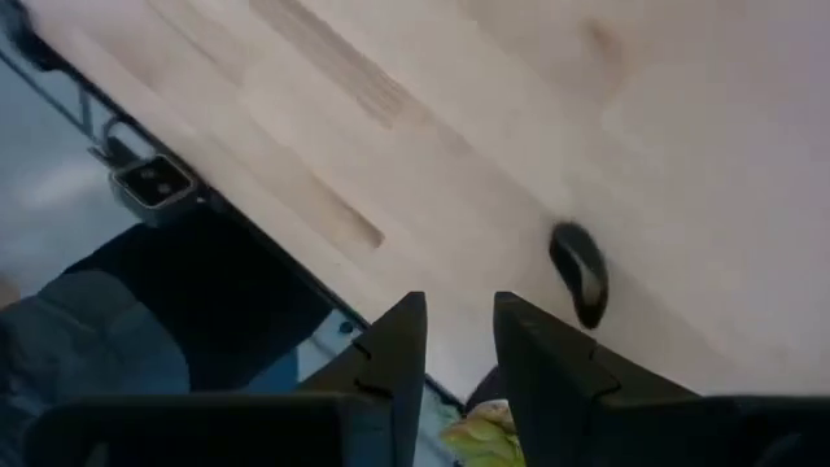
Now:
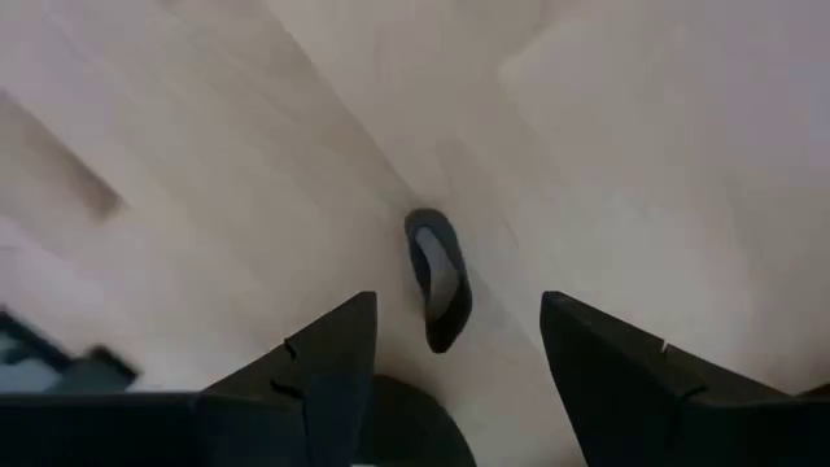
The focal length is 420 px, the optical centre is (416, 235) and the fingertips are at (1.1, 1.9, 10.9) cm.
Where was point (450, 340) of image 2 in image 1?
[596, 321]
